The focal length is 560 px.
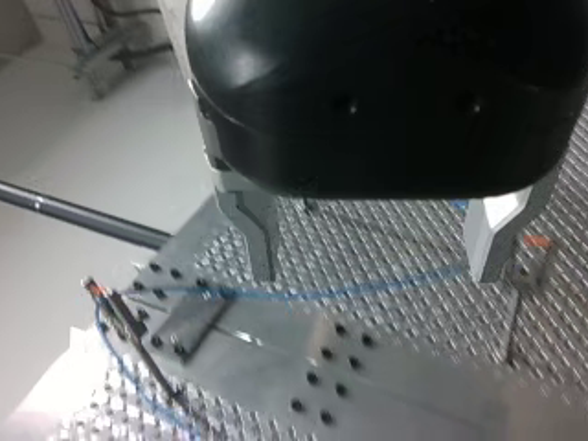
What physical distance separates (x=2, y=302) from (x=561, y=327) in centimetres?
155.1

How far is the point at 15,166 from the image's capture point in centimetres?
212.6

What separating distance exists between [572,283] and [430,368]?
178mm

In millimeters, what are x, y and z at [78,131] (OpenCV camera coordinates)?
(-826, -341, 2226)

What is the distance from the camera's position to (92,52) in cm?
224.3

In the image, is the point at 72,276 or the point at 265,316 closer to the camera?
the point at 265,316

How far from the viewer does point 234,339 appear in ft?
1.888

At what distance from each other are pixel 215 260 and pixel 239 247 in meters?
0.032

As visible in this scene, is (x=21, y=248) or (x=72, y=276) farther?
(x=21, y=248)

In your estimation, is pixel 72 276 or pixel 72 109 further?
pixel 72 109

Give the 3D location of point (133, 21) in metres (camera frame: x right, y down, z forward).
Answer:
(-0.654, -0.814, 2.368)

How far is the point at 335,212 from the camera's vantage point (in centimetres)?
68.7

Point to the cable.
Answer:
(340, 293)

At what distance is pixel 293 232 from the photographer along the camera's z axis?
67.2 centimetres

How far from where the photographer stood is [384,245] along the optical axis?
0.634 m

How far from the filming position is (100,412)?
0.540 meters

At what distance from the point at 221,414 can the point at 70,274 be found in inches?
50.62

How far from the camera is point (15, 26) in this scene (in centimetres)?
274.1
